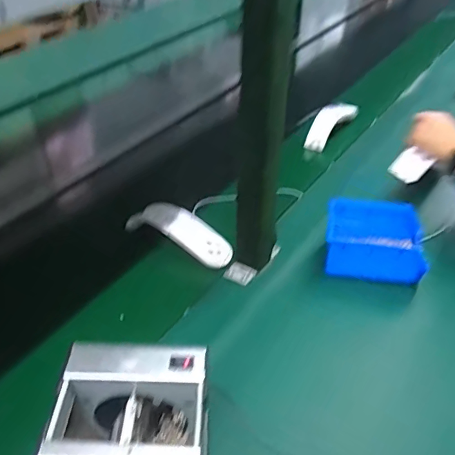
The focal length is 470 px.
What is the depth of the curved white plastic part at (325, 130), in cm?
102.4
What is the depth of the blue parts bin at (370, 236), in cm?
69.2
